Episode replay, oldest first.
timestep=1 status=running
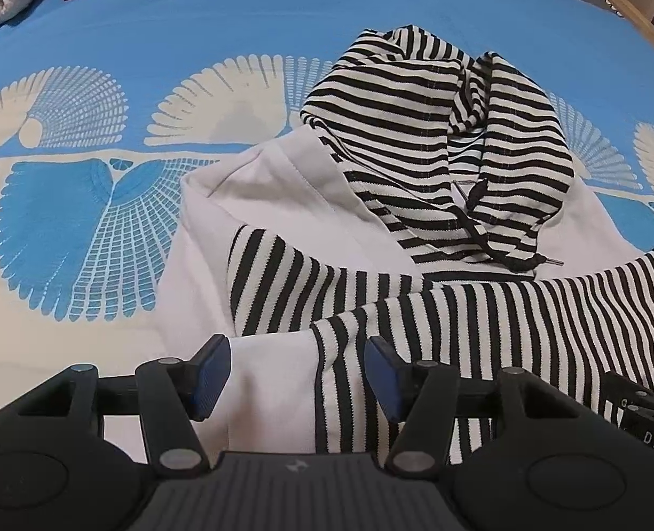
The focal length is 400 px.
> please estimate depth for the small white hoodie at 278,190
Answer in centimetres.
29.5 centimeters
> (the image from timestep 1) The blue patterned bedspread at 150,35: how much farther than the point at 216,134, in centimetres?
6.8 centimeters
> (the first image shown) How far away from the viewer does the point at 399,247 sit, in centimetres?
29.9 centimeters
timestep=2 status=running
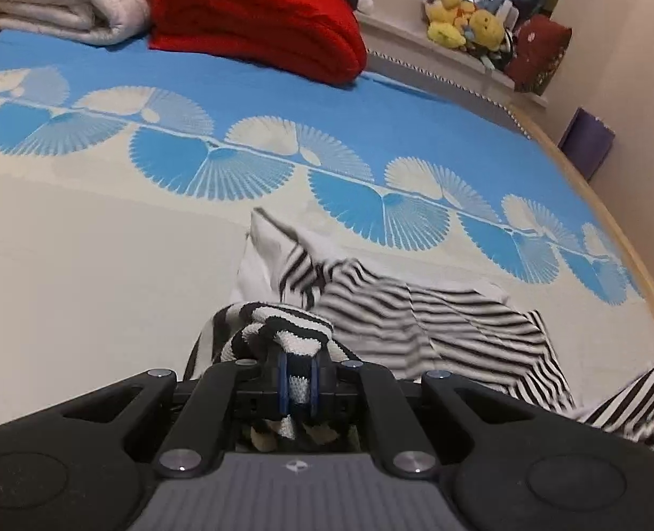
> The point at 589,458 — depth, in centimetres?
5.5 centimeters
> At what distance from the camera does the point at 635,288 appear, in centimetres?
81.9 centimeters
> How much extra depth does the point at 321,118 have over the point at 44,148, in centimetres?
34.8 centimeters
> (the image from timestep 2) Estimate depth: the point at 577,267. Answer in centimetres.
77.2 centimeters
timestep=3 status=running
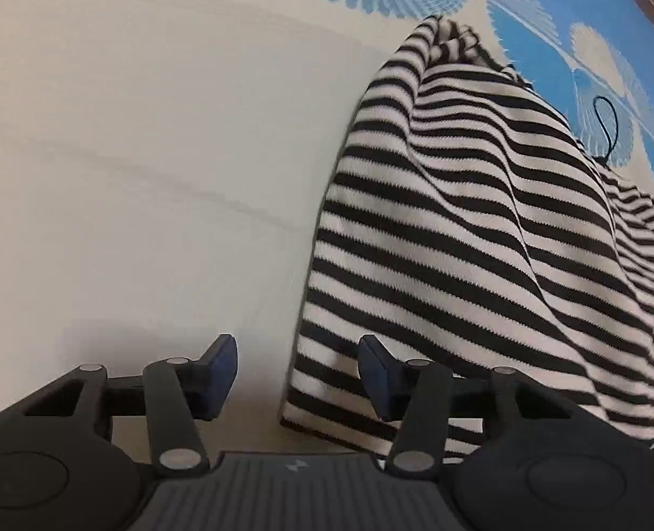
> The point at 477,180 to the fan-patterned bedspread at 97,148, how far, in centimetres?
20.2 centimeters
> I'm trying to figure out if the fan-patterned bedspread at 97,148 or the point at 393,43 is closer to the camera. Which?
The fan-patterned bedspread at 97,148
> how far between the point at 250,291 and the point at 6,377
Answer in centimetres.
13.4 centimeters
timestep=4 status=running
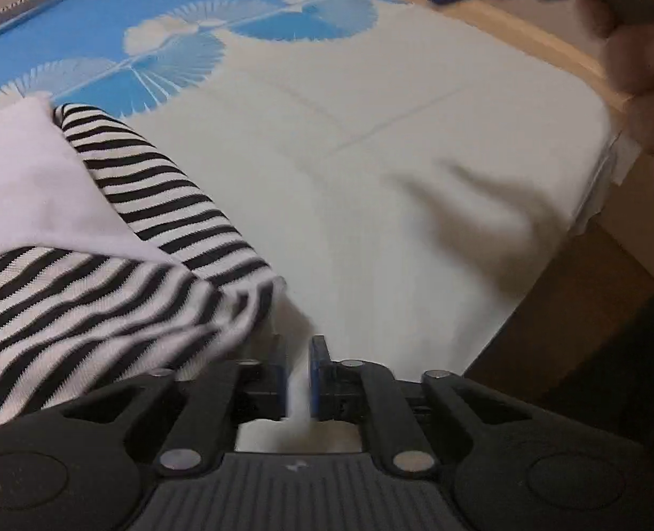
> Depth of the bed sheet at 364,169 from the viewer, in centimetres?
32.0 centimeters
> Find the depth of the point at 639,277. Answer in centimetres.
74.9 centimeters
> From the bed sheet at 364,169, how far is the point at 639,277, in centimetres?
86.1 centimeters
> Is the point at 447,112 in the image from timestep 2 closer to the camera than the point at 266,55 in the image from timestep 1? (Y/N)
N
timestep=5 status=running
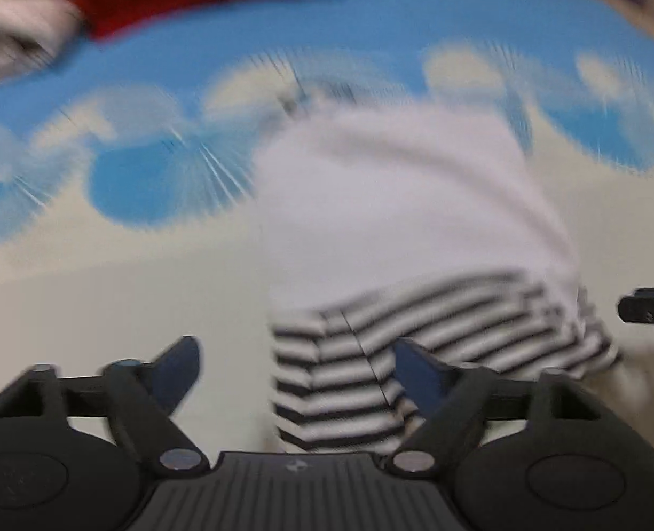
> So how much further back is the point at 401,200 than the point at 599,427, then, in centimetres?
20.5 centimeters
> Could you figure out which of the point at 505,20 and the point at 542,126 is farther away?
The point at 505,20
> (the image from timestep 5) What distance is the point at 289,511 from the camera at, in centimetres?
5.0 centimeters
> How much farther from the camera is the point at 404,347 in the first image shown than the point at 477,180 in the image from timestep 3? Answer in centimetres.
4.8 centimeters
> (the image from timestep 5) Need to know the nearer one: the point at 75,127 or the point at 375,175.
The point at 375,175
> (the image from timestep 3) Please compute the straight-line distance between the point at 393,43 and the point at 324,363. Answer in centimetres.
23.5 centimeters
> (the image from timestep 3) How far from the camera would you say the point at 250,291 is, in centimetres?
19.1 centimeters
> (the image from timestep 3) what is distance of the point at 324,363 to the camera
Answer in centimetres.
18.3 centimeters
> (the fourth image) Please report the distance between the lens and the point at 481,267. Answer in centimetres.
26.7 centimeters
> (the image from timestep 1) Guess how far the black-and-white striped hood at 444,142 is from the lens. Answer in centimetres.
34.9 centimeters
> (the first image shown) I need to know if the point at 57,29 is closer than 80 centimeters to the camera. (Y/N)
Y
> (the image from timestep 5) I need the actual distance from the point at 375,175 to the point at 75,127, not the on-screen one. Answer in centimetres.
48.0 centimeters
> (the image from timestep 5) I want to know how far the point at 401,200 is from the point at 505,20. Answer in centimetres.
68.2 centimeters
